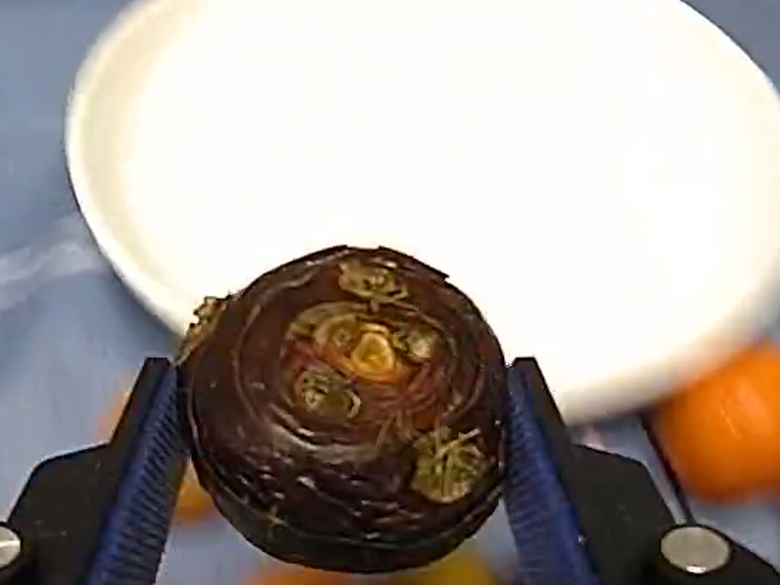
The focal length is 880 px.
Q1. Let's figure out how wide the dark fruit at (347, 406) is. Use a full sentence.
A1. From the image, the width of the dark fruit at (347, 406) is estimated at 40 millimetres.

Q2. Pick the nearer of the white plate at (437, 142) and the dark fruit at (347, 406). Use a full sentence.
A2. Between the dark fruit at (347, 406) and the white plate at (437, 142), the nearer to the camera turns out to be the dark fruit.

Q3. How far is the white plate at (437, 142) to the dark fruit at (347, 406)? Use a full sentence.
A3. The actual distance between the white plate at (437, 142) and the dark fruit at (347, 406) is close to 229 millimetres.

